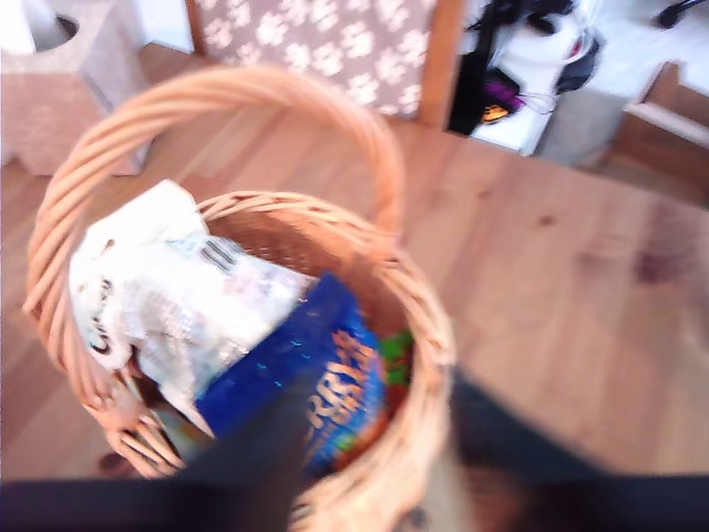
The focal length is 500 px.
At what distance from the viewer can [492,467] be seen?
8.8 centimetres

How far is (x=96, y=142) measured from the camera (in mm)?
171

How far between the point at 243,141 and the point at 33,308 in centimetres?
36.0

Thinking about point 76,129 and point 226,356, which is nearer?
point 226,356

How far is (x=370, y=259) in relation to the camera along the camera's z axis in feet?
0.987

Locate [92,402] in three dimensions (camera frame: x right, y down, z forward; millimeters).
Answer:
(-121, 59, 226)

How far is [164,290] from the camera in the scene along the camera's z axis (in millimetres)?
260

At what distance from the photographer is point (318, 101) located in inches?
7.61

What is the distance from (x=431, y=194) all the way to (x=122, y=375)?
0.317m

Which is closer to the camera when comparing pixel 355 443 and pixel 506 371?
pixel 355 443

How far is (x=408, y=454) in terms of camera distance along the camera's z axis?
0.228m

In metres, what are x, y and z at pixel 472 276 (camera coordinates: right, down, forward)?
(0.094, 0.004, 0.425)

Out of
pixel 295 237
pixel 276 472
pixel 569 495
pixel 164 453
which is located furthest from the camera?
pixel 295 237

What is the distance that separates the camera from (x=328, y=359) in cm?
25.9

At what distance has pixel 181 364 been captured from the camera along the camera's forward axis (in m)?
0.260

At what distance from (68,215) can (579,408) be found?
0.341 m

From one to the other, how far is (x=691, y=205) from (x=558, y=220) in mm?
124

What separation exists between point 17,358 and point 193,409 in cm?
23.8

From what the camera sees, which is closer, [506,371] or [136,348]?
[136,348]

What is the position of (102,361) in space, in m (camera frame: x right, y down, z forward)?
(-0.124, 0.043, 0.241)

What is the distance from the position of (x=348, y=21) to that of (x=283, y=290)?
32.5 cm

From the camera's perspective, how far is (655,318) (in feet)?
1.312

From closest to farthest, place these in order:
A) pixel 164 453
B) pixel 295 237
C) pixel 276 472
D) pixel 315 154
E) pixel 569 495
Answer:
pixel 569 495, pixel 276 472, pixel 164 453, pixel 295 237, pixel 315 154
